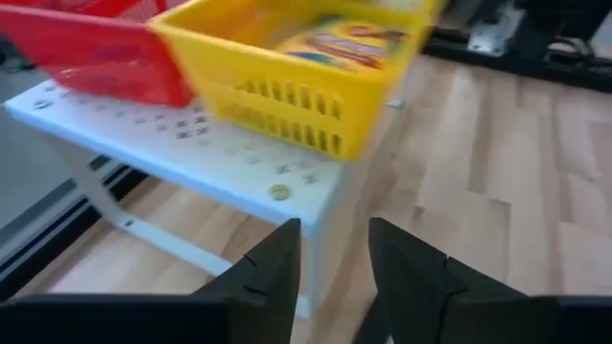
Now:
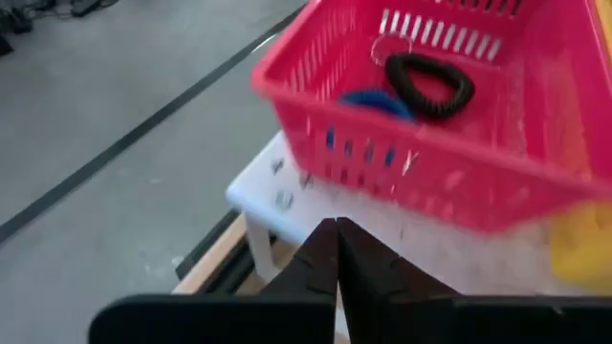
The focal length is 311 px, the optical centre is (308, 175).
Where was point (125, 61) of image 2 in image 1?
hidden
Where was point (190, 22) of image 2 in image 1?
hidden
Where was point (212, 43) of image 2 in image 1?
hidden
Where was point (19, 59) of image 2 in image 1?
out of view
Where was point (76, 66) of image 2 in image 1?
hidden
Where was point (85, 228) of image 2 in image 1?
hidden
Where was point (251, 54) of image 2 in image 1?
hidden
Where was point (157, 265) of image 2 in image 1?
hidden
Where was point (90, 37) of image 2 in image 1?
hidden
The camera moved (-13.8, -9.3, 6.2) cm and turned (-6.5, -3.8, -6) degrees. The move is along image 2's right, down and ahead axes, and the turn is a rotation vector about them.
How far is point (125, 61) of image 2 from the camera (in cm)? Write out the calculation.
Same point in image 1: hidden, so can't triangulate
Depth by eye ~ 178.1 cm
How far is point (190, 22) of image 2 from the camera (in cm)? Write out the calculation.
Same point in image 1: hidden, so can't triangulate
Depth by eye ~ 202.7 cm
